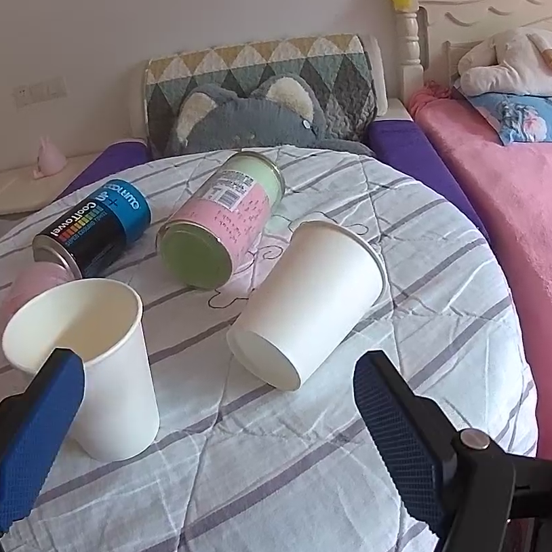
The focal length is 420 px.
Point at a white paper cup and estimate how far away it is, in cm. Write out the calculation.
Position in the image: (327, 276)
Edge pixels: (260, 378), (356, 235)
Span in the image = √((356 − 260)² + (378 − 235)²) = 172 px
Physical span ≈ 10.4 cm
Depth = focal length × physical span / span in the image = 420 × 10.4 / 172 = 25.4 cm
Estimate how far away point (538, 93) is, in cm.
83.0
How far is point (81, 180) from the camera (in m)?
1.029
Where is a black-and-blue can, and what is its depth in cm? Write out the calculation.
Position in the image: (87, 239)
Edge pixels: (74, 209), (115, 259)
Span in the image = √((115 − 74)² + (259 − 209)²) = 65 px
Physical span ≈ 6.0 cm
Depth = focal length × physical span / span in the image = 420 × 6.0 / 65 = 38.8 cm
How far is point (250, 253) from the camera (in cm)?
37.4
